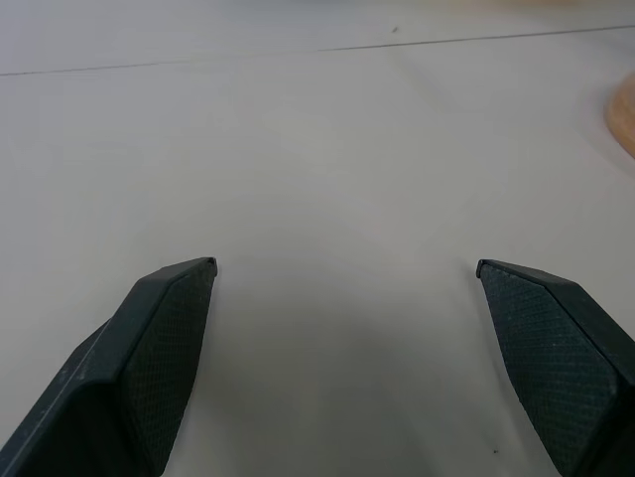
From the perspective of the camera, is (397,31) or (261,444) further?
(397,31)

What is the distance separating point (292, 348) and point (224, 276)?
29 mm

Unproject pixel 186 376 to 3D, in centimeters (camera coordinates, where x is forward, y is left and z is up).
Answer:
(7.7, 2.6, -2.7)

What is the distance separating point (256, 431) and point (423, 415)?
0.038 metres

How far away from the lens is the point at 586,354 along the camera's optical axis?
0.062 meters

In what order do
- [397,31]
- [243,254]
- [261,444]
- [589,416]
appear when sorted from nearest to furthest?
[589,416] → [261,444] → [243,254] → [397,31]

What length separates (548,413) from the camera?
7.0 cm

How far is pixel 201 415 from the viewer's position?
0.281ft

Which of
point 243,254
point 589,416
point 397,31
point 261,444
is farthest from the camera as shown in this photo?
point 397,31

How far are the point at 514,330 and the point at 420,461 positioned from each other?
0.035 meters

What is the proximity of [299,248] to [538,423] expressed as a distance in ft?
0.237

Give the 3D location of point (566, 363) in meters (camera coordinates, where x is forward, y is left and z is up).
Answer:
(0.066, -0.043, -0.021)

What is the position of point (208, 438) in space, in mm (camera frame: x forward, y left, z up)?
(83, 23, -42)

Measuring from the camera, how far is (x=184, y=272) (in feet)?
0.264

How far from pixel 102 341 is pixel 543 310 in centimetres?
7.8

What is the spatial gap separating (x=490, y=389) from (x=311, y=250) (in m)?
0.059

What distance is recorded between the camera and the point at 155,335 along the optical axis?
0.065m

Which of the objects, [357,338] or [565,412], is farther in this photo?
[357,338]

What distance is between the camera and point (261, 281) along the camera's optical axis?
0.109m

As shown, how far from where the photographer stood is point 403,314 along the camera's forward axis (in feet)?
0.347

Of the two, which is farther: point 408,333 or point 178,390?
point 408,333

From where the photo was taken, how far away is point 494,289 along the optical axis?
0.299 feet

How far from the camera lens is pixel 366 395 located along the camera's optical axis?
0.301 ft
